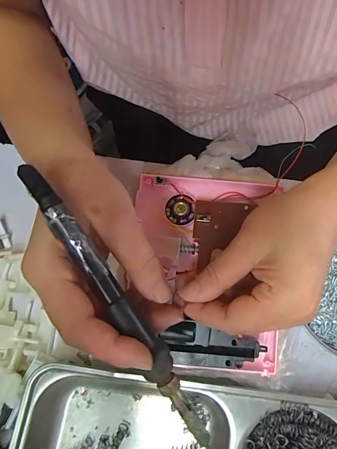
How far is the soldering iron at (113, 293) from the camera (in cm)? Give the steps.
Opposite edges: (22, 164), (209, 441)
Real span across the line of sight: about 19.1 cm
Apparent span = sqrt((209 - 22)^2 + (441 - 164)^2) = 334 px
Focal length: about 330 px
Distance = focal length * real span / apparent span = 330 * 19.1 / 334 = 18.9 cm
